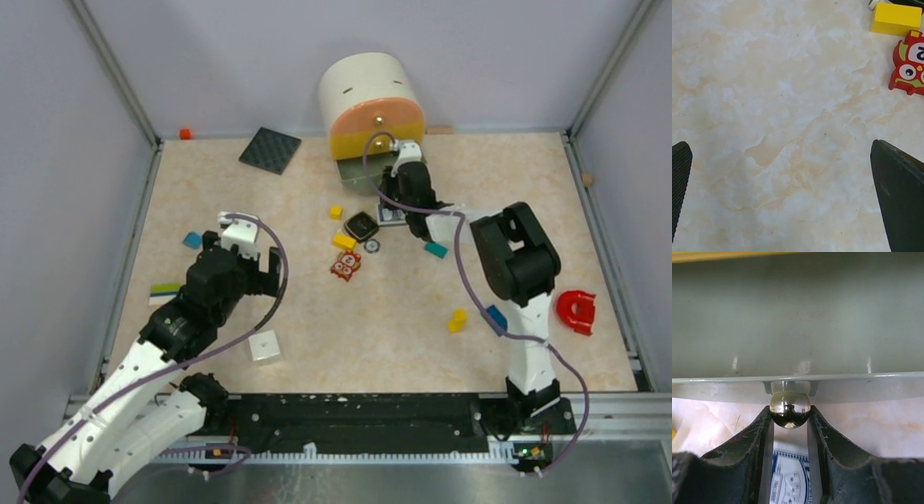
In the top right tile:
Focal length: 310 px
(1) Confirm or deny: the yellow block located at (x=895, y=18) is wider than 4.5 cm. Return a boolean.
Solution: false
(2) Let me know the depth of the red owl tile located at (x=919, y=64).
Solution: The depth is 33.3 cm.
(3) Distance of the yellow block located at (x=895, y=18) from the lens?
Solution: It's 34.3 cm away.
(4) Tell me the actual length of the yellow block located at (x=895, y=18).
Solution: around 5.1 cm
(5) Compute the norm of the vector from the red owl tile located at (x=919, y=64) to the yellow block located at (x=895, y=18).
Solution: Around 5.8 cm.
